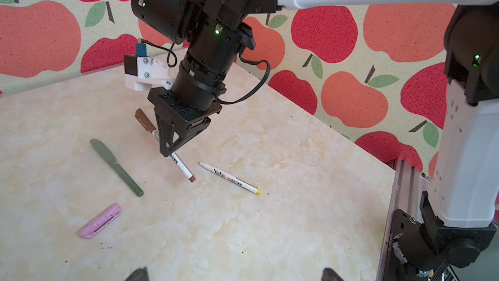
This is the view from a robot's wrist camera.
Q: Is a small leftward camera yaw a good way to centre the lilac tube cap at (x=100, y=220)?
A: yes
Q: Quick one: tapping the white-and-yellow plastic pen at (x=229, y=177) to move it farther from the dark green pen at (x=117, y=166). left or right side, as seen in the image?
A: left
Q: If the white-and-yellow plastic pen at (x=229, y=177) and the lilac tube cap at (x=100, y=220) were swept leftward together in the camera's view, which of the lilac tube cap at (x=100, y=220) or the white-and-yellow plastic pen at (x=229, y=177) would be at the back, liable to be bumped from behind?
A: the white-and-yellow plastic pen
